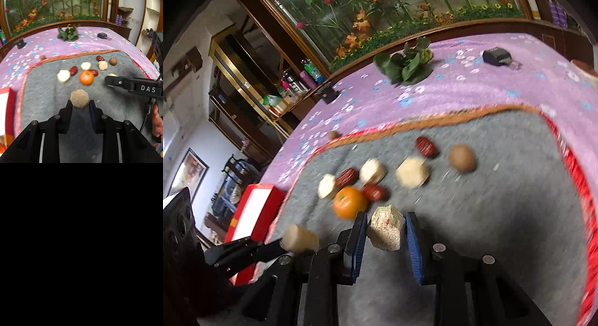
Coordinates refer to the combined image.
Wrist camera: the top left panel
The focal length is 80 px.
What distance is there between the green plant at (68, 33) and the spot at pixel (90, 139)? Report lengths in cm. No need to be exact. Around 44 centimetres, point to point.
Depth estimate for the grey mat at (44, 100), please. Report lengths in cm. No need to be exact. Depth: 15 centimetres.
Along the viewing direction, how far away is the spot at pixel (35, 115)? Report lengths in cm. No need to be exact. 13 centimetres from the camera.
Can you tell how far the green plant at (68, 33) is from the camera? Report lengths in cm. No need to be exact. 35 centimetres, roughly.
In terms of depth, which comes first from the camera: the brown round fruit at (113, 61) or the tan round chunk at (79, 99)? The tan round chunk, it seems.
